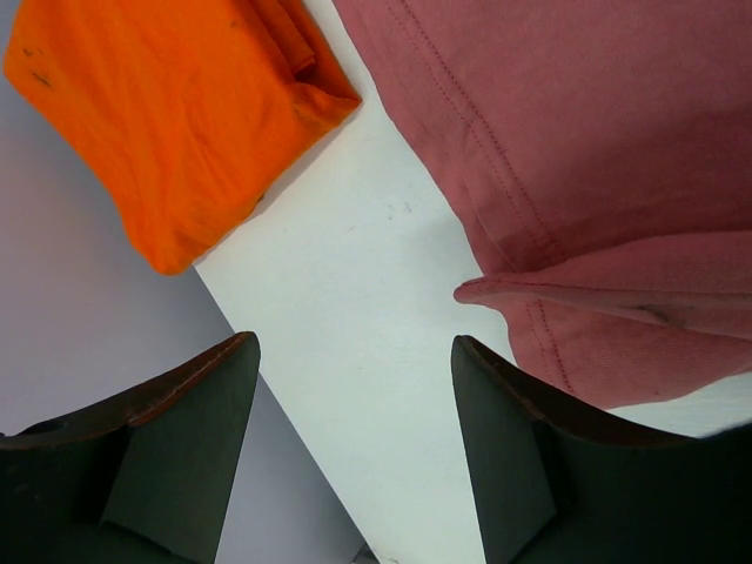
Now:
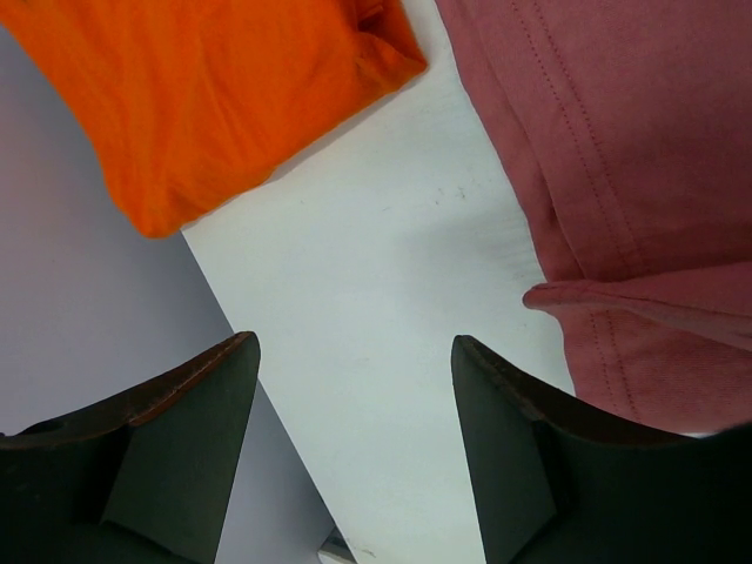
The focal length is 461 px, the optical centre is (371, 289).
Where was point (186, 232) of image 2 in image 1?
[198, 266]
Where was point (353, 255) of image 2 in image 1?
[332, 273]
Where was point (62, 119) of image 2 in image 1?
[88, 179]
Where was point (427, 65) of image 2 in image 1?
[360, 101]
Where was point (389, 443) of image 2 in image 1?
[392, 447]
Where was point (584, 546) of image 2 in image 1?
on the gripper
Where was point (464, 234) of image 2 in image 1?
[417, 243]
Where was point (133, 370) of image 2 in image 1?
hidden
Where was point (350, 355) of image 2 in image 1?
[346, 365]
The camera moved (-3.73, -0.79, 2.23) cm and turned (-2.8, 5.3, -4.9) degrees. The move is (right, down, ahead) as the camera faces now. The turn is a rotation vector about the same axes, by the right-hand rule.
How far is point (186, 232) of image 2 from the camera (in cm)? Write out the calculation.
Match in image 1: (198, 266)
Lens distortion: small
Corrected for the turn = (198, 266) rotated by (2.8, -5.3, 4.9) degrees = (150, 225)
Shift in x = 150 - 186 = -36 px
Pixels from centre = 150 - 371 = -221 px
Depth = (focal length * move right - pixels from centre * move ahead) / shift = (461 * (-3.73) - (-221) * 2.23) / (-36) = (-1719.53 - (-492.83)) / (-36) = -1226.7 / (-36) = 34.1 cm
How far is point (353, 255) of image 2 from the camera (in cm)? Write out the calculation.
Match in image 1: (332, 273)
Lens distortion: small
Corrected for the turn = (332, 273) rotated by (2.8, -5.3, 4.9) degrees = (291, 245)
Shift in x = 291 - 353 = -62 px
Pixels from centre = 291 - 371 = -80 px
Depth = (focal length * move right - pixels from centre * move ahead) / shift = (461 * (-3.73) - (-80) * 2.23) / (-62) = (-1719.53 - (-178.4)) / (-62) = -1541.13 / (-62) = 24.9 cm
